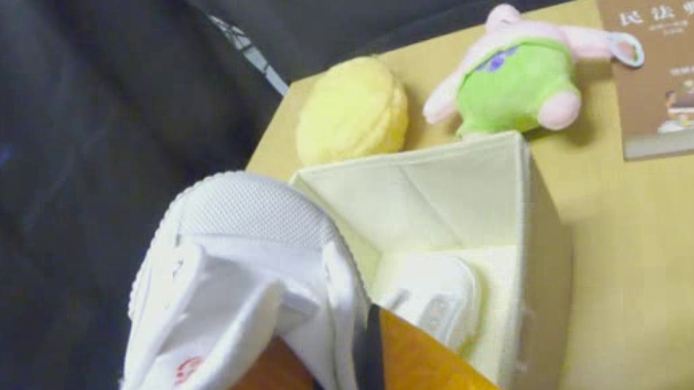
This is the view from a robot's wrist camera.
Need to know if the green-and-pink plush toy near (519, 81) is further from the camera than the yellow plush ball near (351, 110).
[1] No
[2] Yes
1
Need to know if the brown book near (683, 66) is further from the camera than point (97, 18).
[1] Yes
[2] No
2
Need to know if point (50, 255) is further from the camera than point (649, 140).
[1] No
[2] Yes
2
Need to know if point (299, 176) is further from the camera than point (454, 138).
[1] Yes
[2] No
2
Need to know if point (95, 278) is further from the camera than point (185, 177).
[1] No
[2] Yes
1
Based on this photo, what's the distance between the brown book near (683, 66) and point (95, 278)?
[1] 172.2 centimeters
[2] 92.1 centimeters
2
